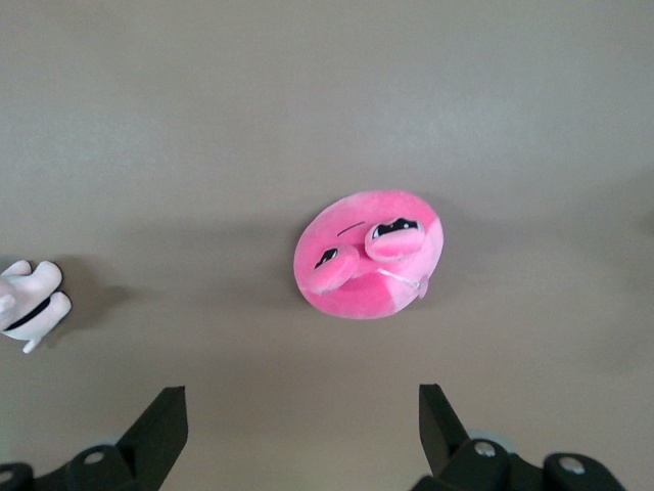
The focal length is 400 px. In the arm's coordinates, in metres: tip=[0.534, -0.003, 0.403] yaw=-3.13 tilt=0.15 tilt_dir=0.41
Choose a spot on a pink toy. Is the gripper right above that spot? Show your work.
Pink toy: at (369, 253)
Spot straight below the gripper: (348, 266)
Error right in the image ≈ 0.020 m
Error up in the image ≈ 0.014 m
Image right, in the arm's axes = (cos(yaw), sin(yaw)) = (cos(-3.13), sin(-3.13)) = (-1.000, -0.012)
Image up, in the arm's axes = (-sin(yaw), cos(yaw)) = (0.012, -1.000)
Move = error right × image right + error up × image up = 0.020 × (-1.000, -0.012) + 0.014 × (0.012, -1.000) = (-0.020, -0.014) m
Target = tip + move = (0.534, -0.003) + (-0.020, -0.014) = (0.514, -0.017) m
Length of the move = √((-0.020)² + (-0.014)²) = 0.024 m
Lined up (within 0.02 m)? 0.024 ≥ 0.02, so no
